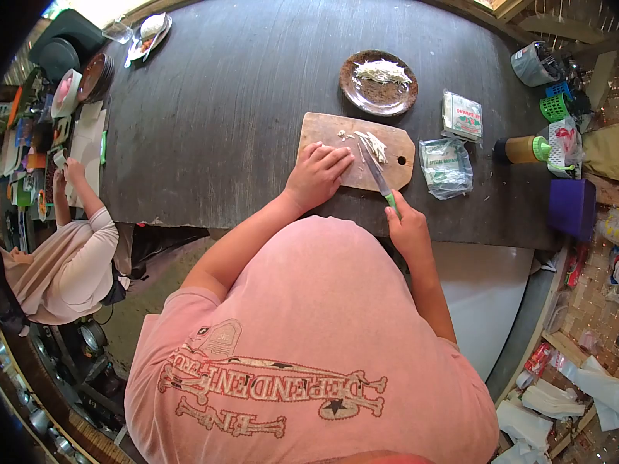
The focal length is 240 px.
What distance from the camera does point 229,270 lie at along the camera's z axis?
0.415 meters

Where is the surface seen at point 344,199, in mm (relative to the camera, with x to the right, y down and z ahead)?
(82, -75, 548)

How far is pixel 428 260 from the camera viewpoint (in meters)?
0.418

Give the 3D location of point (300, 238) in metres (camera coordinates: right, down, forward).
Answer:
(-0.015, 0.010, 0.385)

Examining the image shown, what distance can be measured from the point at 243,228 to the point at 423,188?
1.403ft

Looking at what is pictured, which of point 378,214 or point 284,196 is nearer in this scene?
point 284,196

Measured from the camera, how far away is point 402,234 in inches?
17.01

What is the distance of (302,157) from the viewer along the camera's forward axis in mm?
493

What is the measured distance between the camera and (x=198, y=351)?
203 millimetres

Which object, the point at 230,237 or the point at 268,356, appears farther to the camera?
the point at 230,237

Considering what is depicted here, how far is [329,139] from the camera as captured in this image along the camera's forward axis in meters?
0.512

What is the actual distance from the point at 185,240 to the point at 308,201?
2.891ft

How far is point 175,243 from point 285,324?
0.981 meters

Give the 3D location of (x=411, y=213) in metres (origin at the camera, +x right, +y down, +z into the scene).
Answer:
(0.200, -0.037, 0.436)

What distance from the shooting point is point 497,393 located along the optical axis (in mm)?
674

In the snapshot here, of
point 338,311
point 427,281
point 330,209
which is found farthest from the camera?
point 330,209

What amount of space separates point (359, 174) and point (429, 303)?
0.319 metres

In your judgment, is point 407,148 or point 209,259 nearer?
point 209,259

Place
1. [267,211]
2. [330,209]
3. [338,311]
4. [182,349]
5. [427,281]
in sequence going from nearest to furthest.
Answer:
[182,349] → [338,311] → [427,281] → [267,211] → [330,209]

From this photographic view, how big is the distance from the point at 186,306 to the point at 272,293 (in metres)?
0.147

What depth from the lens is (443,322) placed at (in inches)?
15.64

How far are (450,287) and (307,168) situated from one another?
61.5 centimetres

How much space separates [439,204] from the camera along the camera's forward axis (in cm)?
54.0
